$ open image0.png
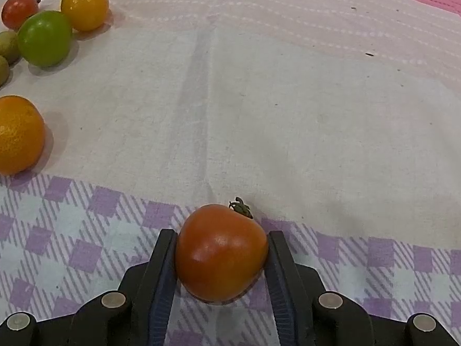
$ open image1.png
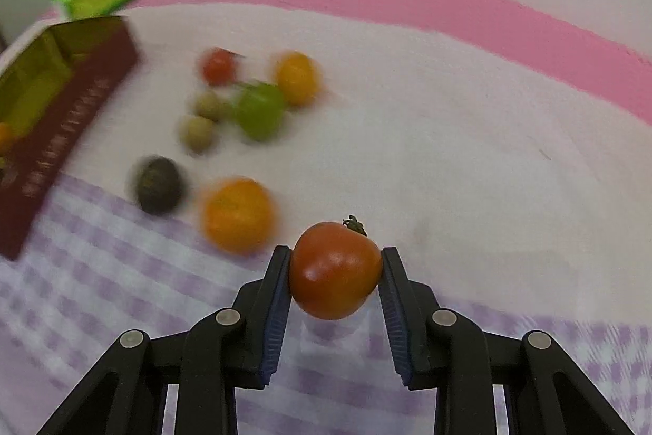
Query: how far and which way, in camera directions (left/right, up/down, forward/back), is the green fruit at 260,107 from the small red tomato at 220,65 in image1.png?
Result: 4.1cm to the right, 4.2cm down, 3.3cm back.
